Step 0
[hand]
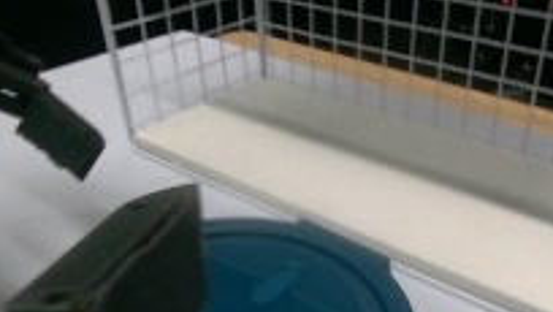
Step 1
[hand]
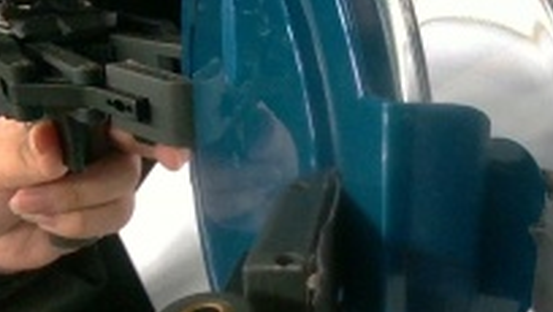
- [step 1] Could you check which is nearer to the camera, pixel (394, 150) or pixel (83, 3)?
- Pixel (394, 150)
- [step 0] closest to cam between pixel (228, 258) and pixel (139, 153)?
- Pixel (228, 258)
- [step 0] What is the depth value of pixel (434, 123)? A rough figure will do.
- 19 inches
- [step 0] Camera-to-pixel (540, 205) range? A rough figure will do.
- 14 inches
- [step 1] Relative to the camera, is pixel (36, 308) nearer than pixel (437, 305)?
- No
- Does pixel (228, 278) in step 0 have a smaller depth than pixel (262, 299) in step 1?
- No
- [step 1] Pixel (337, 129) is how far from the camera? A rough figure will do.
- 4 inches
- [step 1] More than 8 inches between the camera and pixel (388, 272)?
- No
